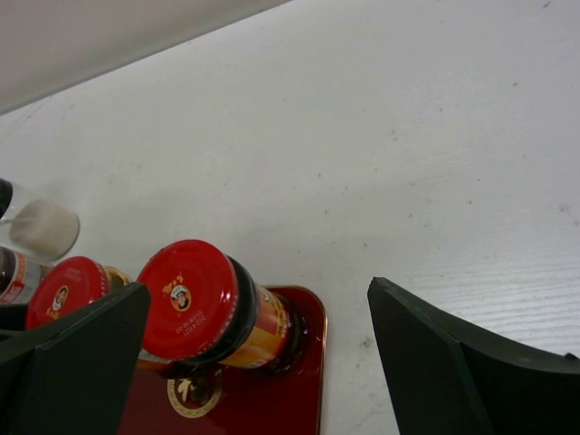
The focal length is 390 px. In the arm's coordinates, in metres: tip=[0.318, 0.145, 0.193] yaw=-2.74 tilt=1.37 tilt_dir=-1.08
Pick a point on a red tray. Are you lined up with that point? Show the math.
Red tray: at (254, 421)
Where the gripper would land if lowered straight down: (356, 361)
Gap right in the picture ≈ -0.084 m
Gap up in the picture ≈ -0.041 m
Picture right, in the arm's axes = (cos(yaw), sin(yaw)) = (cos(-2.74), sin(-2.74)) = (-0.920, -0.391)
Picture up, in the arm's axes = (-sin(yaw), cos(yaw)) = (0.391, -0.920)
Move = gap right × picture right + gap up × picture up = -0.084 × (-0.920, -0.391) + (-0.041) × (0.391, -0.920) = (0.061, 0.071) m
Goal = tip + move = (0.318, 0.145) + (0.061, 0.071) = (0.379, 0.216) m
Length of the move = √(0.061² + 0.071²) = 0.094 m
Lined up (within 0.02 m)? 0.094 ≥ 0.02, so no
